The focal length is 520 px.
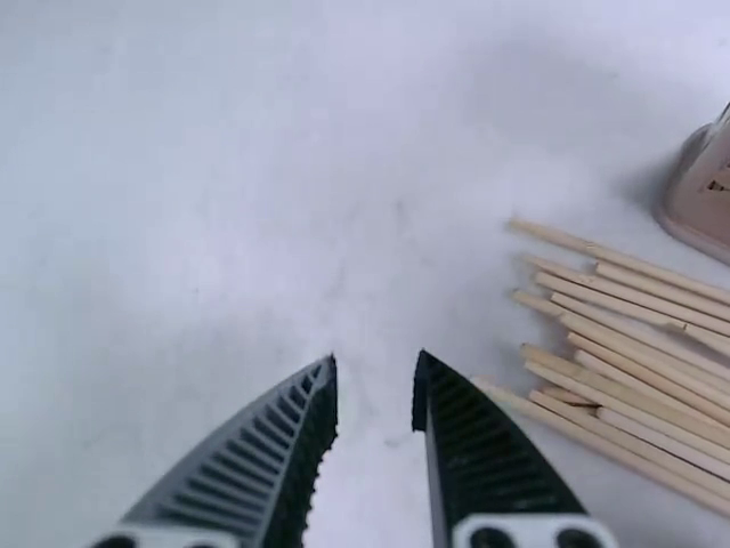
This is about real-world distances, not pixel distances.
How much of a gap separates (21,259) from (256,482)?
0.602 feet

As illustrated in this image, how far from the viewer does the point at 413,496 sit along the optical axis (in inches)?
7.38

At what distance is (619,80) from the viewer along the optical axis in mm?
234

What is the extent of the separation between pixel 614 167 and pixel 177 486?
21.0cm

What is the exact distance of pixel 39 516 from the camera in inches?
7.49

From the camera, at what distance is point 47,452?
0.646ft

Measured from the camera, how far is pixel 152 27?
0.831ft

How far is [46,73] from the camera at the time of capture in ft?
0.816

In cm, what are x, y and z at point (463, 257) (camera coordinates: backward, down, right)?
(-21.3, -0.4, 4.5)

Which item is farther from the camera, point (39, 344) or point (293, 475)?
point (39, 344)

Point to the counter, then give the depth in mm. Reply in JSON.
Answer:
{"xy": [172, 170], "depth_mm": 230}

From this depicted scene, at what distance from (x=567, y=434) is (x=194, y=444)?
13.9cm

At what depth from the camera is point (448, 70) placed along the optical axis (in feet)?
0.786

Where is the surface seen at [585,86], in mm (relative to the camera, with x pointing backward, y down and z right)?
(-234, -81, 104)

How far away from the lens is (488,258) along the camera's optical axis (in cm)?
21.2

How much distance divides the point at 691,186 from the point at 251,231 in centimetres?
17.3

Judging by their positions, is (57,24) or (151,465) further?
(57,24)
